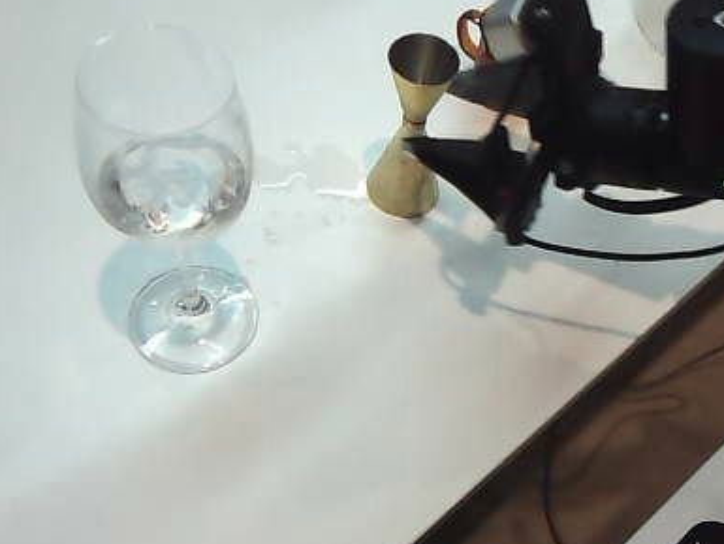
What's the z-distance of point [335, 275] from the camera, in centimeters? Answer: 56.6 cm
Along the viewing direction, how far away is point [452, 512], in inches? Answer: 19.3 in
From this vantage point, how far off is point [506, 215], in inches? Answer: 18.5 in
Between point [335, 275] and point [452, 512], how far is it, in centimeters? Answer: 17.1 cm
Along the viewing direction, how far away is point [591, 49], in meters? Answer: 0.475 m
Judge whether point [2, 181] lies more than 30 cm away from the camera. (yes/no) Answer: yes
